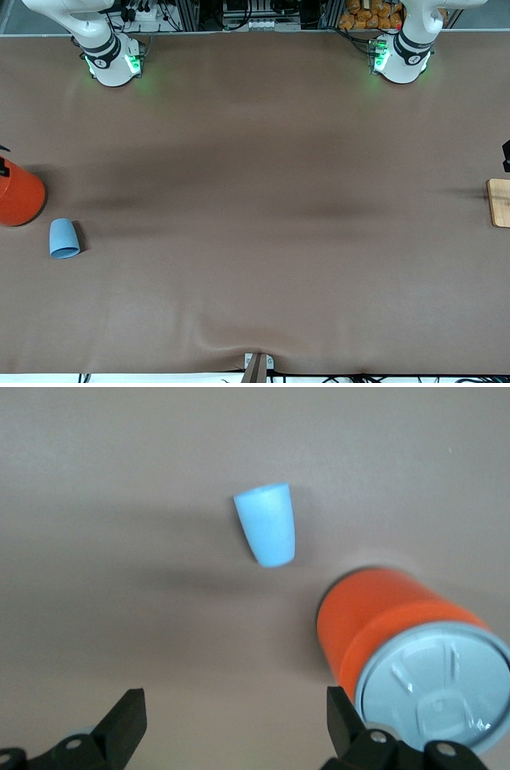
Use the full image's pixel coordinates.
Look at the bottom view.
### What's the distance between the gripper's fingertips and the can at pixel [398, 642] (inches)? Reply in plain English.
It's 7.8 in.

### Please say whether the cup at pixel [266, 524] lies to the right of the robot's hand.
yes

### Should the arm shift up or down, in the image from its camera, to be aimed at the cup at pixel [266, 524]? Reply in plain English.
Head up to aim at the cup at pixel [266, 524].

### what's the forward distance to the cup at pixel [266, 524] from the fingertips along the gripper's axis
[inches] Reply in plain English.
9.8 in.

